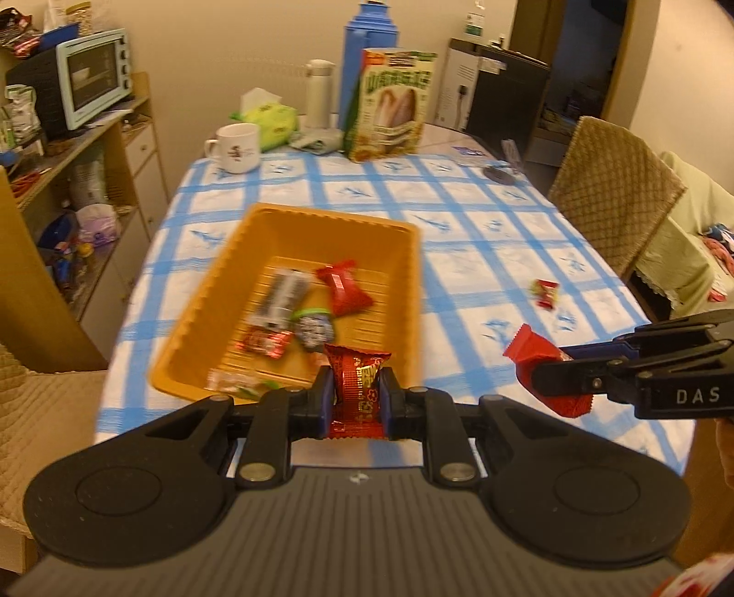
**Question:** How much more distant from the viewpoint is the surface at <153, 230> than the surface at <303, 342> (centimeters)? Reply in plain English.
**Answer:** About 89.1 cm further away.

**Question:** Which is nearer in depth, the surface at <564, 279> or the surface at <164, 213>? Reply in plain English.
**Answer:** Going with the surface at <564, 279>.

**Question:** I need to know which of the surface at <407, 383> and the surface at <181, 293> is farther from the camera. Reply in plain English.
**Answer:** The surface at <181, 293> is further.

**Question:** Tell me the distance from the camera to the surface at <497, 167>. (in centimeters) Reply in plain English.
**Answer:** Approximately 72.7 cm.

